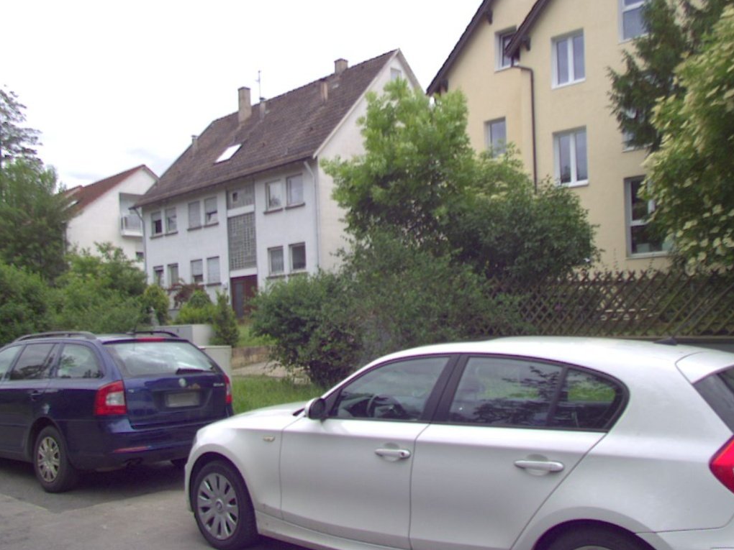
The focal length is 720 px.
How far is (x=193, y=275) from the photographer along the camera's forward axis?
35.4 metres

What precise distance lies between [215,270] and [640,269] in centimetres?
2011

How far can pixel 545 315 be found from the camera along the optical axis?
12084 millimetres

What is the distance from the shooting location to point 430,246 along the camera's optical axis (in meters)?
13.8

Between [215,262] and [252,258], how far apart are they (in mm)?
2746

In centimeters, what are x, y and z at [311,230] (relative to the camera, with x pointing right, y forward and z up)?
(-232, 2966, 176)

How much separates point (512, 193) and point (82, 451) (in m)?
12.6

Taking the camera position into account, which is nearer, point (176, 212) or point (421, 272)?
point (421, 272)

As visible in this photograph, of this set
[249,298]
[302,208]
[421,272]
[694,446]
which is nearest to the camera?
[694,446]

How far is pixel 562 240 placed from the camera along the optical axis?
1201 centimetres

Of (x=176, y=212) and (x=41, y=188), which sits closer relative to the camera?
(x=176, y=212)

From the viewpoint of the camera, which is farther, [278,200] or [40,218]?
[40,218]

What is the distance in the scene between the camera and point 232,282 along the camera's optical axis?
33.5 metres

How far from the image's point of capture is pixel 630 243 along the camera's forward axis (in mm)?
20886

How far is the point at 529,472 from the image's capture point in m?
4.36

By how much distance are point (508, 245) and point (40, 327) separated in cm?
1770

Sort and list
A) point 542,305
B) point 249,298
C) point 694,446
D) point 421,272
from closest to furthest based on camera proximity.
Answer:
point 694,446 → point 542,305 → point 421,272 → point 249,298

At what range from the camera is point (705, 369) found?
10.3 m

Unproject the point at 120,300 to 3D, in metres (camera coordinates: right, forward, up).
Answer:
(-11.63, 33.38, -1.18)

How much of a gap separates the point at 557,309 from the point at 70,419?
8.02m

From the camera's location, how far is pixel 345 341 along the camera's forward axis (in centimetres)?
1071

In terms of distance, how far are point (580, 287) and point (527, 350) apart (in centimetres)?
135

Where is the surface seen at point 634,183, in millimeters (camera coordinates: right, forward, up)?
(7473, 20735, 2462)
